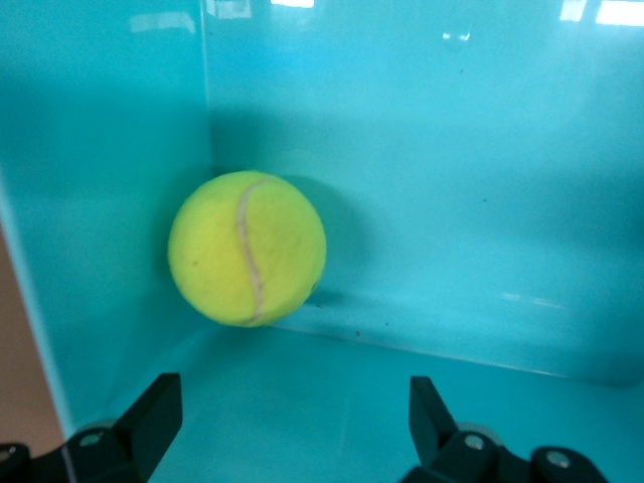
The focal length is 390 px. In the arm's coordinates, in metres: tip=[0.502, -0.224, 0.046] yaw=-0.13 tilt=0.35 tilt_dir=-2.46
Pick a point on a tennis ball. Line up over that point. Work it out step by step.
Tennis ball: at (247, 246)
Going straight down, the gripper lands at: (314, 348)
Offset right in the picture ≈ -0.017 m
Offset up in the picture ≈ 0.062 m
Picture right, in the arm's axes = (cos(yaw), sin(yaw)) = (cos(-0.13), sin(-0.13)) = (0.992, -0.130)
Picture up, in the arm's axes = (-sin(yaw), cos(yaw)) = (0.130, 0.992)
Move = offset right × picture right + offset up × picture up = -0.017 × (0.992, -0.130) + 0.062 × (0.130, 0.992) = (-0.009, 0.064) m
Goal = tip + move = (0.502, -0.224) + (-0.009, 0.064) = (0.493, -0.160) m
Length of the move = √((-0.009)² + 0.064²) = 0.065 m
Lined up before the move (within 0.02 m)? 0.065 ≥ 0.02, so no
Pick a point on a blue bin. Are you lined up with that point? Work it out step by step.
Blue bin: at (459, 138)
Going straight down, the gripper lands at: (314, 348)
Offset right in the picture ≈ 0.057 m
Offset up in the picture ≈ 0.097 m
Picture right, in the arm's axes = (cos(yaw), sin(yaw)) = (cos(-0.13), sin(-0.13)) = (0.992, -0.130)
Picture up, in the arm's axes = (-sin(yaw), cos(yaw)) = (0.130, 0.992)
Move = offset right × picture right + offset up × picture up = 0.057 × (0.992, -0.130) + 0.097 × (0.130, 0.992) = (0.069, 0.089) m
Goal = tip + move = (0.502, -0.224) + (0.069, 0.089) = (0.571, -0.135) m
Length of the move = √(0.069² + 0.089²) = 0.113 m
Lined up (within 0.02 m)? 0.113 ≥ 0.02, so no
